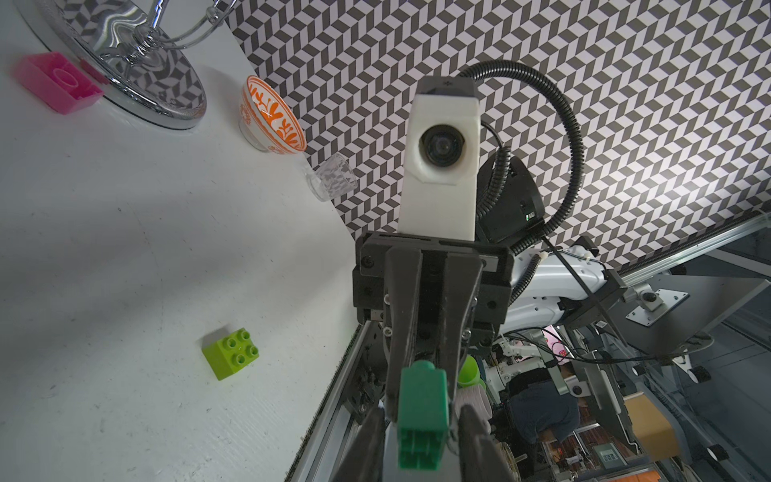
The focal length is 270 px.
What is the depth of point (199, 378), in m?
0.232
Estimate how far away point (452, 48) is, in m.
0.569
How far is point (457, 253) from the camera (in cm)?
14.2
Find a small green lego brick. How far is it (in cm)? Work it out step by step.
Position in the image: (231, 352)
Edges: (223, 338), (239, 369)
Apparent span = √((239 − 223)² + (369 − 338)²) = 35 px
Physical span ≈ 3.1 cm
Distance from the camera = focal length × physical span ÷ apparent span = 270 × 3.1 ÷ 35 = 23.9 cm
